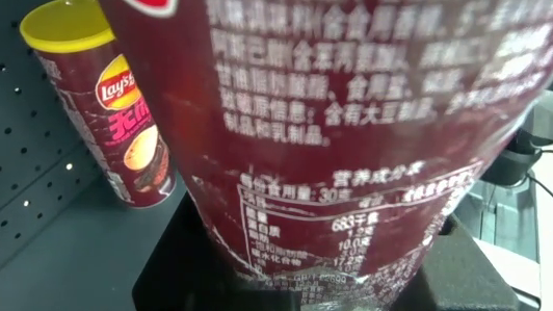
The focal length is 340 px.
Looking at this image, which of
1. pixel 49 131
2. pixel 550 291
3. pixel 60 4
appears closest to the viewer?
pixel 60 4

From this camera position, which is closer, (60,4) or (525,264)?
(60,4)

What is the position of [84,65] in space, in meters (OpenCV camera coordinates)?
(-0.134, -0.063, 0.235)

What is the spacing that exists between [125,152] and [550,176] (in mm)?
641

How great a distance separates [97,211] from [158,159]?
0.315 feet

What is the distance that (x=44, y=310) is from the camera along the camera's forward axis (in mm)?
288

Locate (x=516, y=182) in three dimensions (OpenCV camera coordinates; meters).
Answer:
(0.380, 0.043, 0.536)

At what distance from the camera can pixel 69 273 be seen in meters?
0.31

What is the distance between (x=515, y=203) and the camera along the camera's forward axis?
53.5 centimetres

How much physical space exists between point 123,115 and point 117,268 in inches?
5.77

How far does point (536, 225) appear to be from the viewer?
0.51 meters

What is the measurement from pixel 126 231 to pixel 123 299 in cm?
7.0

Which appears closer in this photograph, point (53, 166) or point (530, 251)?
point (53, 166)

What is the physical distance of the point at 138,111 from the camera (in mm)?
284

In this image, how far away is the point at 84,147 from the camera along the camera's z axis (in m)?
0.36

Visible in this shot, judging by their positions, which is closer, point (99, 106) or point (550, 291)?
point (99, 106)

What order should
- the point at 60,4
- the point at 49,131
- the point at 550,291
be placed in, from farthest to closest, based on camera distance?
1. the point at 550,291
2. the point at 49,131
3. the point at 60,4

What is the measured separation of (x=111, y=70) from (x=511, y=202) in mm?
586

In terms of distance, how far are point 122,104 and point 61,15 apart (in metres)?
0.07

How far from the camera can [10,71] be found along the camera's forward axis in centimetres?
27.0

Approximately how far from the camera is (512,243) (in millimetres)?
484

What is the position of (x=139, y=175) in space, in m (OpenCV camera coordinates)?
(-0.133, 0.019, 0.331)

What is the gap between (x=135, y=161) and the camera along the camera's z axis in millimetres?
316
